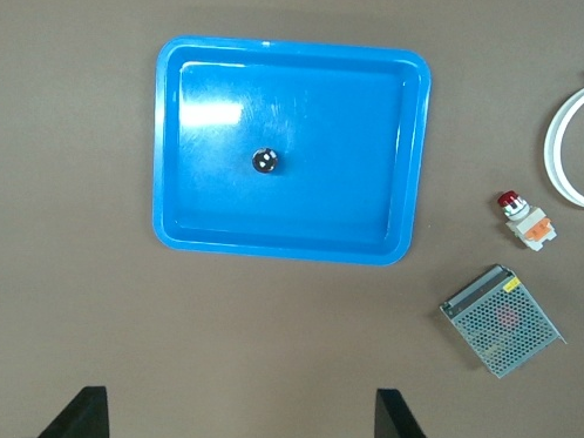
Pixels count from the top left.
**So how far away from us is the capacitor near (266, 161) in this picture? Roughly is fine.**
0.55 m.

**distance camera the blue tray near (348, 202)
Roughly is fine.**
0.61 m.

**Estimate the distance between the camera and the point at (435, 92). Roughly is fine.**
0.59 m.

